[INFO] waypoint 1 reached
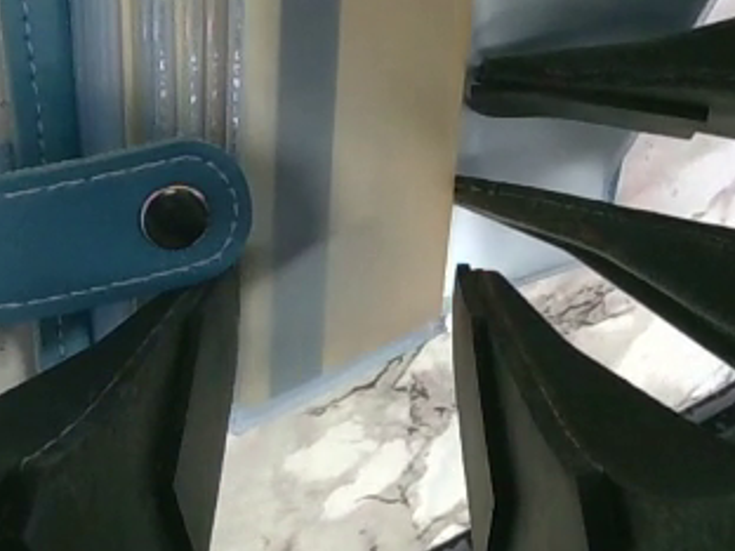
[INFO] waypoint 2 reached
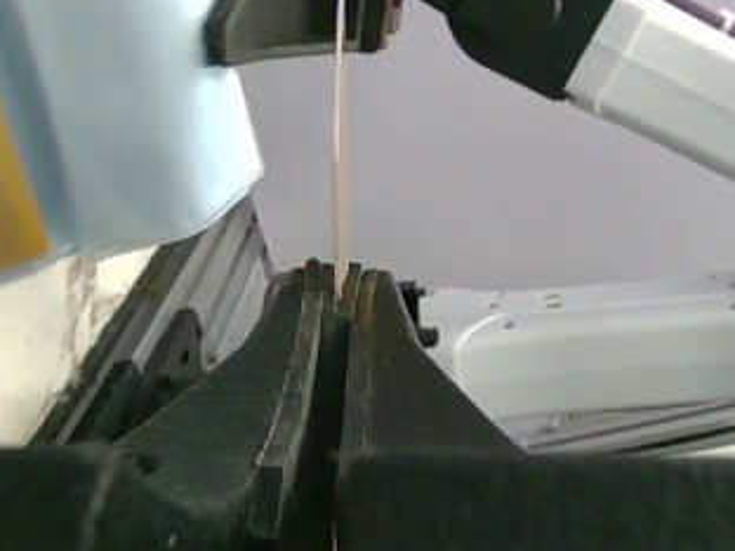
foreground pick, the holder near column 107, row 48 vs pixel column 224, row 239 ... the holder near column 107, row 48
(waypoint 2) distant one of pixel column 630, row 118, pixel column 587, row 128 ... pixel column 587, row 128
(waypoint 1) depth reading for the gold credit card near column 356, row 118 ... 15.8 cm
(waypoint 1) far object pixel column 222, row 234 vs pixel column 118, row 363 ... pixel column 222, row 234
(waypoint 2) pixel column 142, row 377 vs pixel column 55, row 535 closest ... pixel column 55, row 535
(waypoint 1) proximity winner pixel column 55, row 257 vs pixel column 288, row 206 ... pixel column 55, row 257
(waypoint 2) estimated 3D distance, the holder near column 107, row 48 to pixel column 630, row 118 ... 25.2 cm
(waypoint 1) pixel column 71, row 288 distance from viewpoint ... 13.0 cm
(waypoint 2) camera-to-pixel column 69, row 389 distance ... 41.3 cm
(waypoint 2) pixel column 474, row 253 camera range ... 77.4 cm
